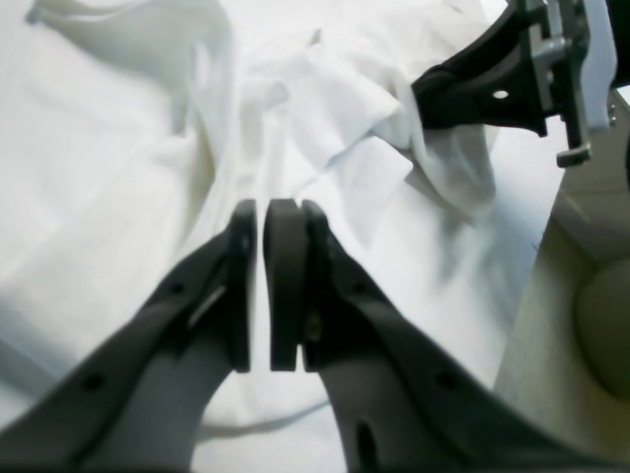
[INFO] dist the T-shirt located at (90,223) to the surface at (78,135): 5 centimetres
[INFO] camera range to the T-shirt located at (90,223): 15 centimetres
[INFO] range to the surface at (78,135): 18 centimetres
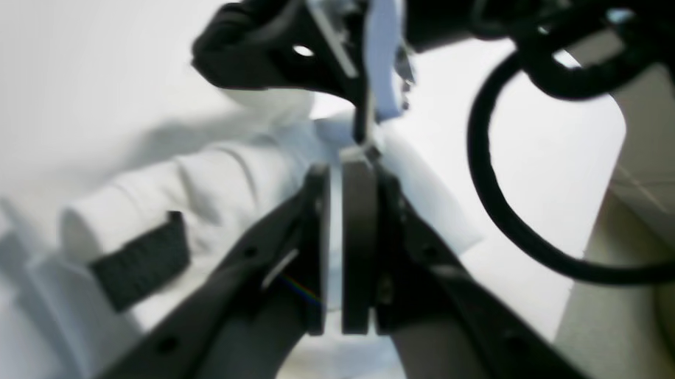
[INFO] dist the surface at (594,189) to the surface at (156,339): 41 centimetres
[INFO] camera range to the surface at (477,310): 7 centimetres
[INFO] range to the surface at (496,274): 28 centimetres
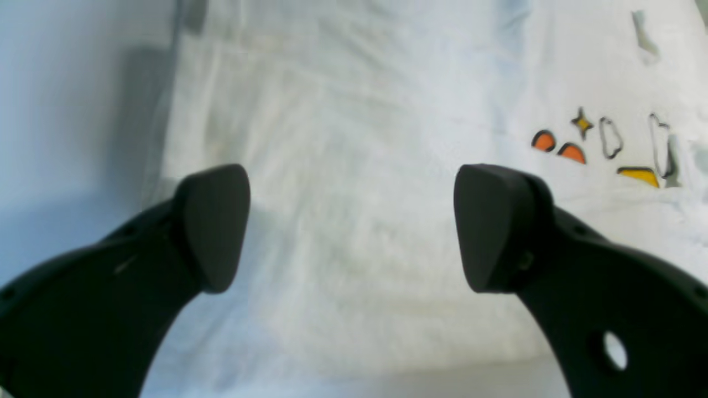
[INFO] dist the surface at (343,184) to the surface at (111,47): 13 centimetres
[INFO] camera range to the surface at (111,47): 15 centimetres
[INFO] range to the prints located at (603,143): 29 centimetres
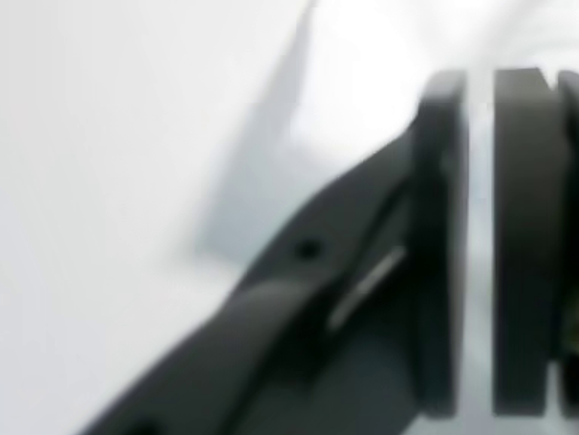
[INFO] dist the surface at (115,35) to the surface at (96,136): 3 centimetres
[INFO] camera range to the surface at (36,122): 21 centimetres
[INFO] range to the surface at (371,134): 21 centimetres
